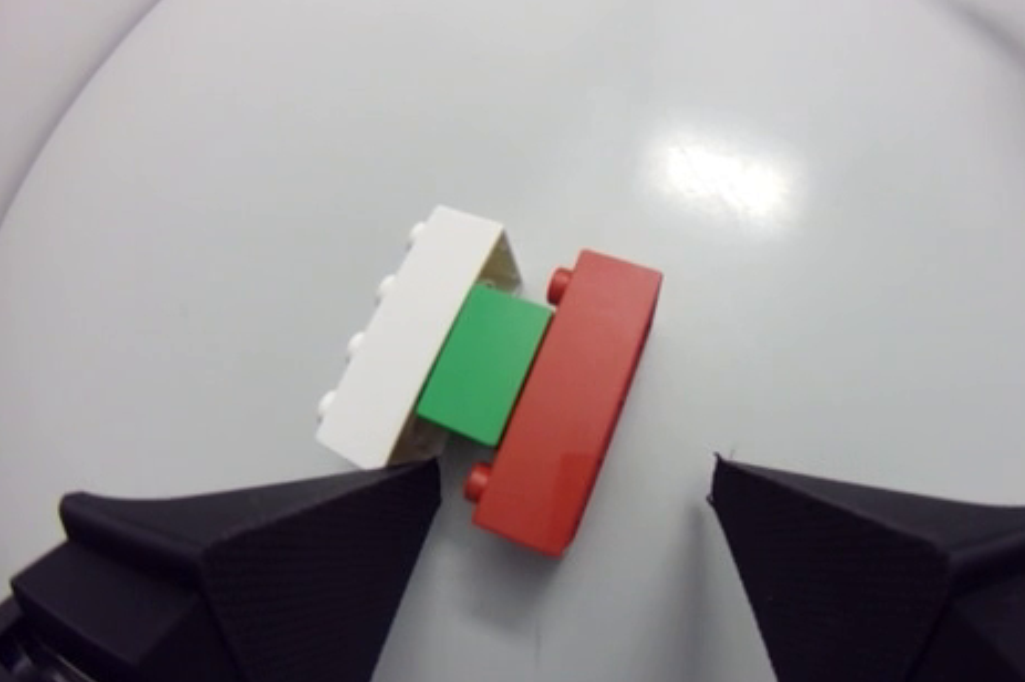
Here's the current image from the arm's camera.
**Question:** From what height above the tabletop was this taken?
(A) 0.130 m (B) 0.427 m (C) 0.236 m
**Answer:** A

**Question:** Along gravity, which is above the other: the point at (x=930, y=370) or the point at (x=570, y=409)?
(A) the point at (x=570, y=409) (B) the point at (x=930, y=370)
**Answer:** A

